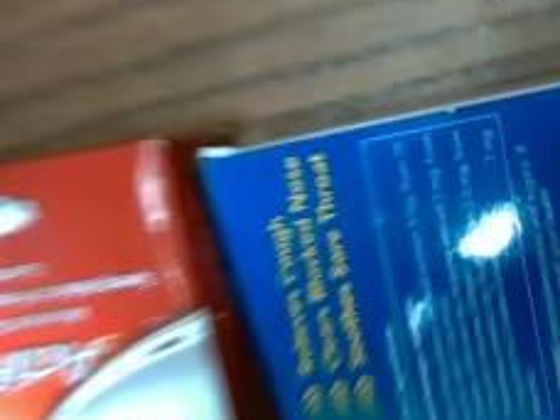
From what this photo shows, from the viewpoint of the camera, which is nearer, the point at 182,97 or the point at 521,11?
the point at 521,11

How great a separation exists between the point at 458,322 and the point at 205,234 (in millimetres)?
51

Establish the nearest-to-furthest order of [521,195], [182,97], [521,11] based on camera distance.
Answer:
[521,195] < [521,11] < [182,97]

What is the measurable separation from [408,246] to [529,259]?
21 millimetres

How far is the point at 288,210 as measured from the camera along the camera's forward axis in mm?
143

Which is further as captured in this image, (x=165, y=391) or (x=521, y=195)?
(x=165, y=391)

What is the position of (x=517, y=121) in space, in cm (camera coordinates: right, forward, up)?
(3.9, 12.7, 1.5)

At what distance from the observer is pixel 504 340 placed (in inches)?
5.21

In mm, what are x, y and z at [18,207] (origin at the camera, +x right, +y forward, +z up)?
(-48, 161, 0)

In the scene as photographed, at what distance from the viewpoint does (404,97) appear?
0.531ft

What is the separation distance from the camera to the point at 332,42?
0.541 ft

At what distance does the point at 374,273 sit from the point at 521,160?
0.105ft

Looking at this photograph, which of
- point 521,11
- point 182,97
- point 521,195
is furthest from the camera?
point 182,97

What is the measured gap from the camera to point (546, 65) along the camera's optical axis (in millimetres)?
151

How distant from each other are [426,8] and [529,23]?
0.020 m

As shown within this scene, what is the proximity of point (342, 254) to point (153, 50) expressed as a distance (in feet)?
0.220

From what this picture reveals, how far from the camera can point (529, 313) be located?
13.0 centimetres

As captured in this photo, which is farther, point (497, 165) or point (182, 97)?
point (182, 97)

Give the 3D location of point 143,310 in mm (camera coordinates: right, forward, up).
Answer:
(-25, 156, -19)

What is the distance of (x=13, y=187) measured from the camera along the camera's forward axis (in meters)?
0.161

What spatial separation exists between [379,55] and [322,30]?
1.3 centimetres

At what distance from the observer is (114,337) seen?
16.0 cm

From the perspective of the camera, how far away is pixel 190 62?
0.176m
